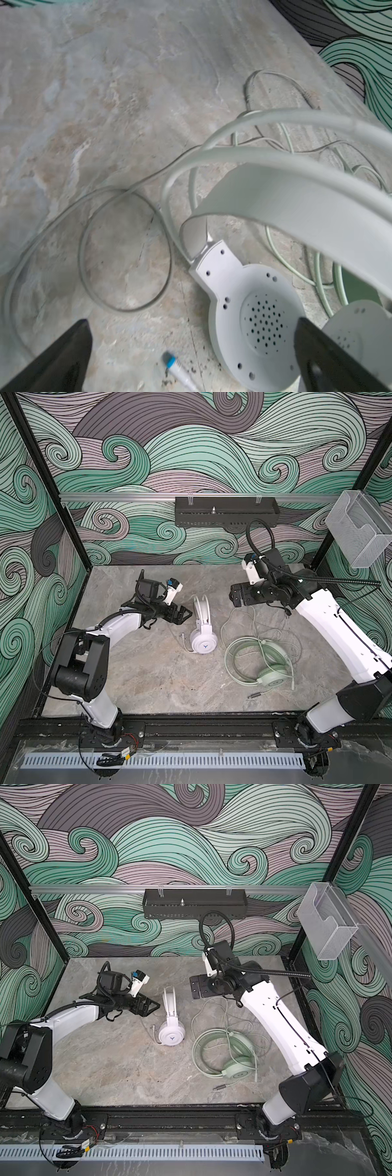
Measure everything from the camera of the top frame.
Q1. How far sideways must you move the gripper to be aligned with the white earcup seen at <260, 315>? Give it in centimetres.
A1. 6.4cm right

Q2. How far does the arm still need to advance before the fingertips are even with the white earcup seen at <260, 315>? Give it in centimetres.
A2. 7.5cm

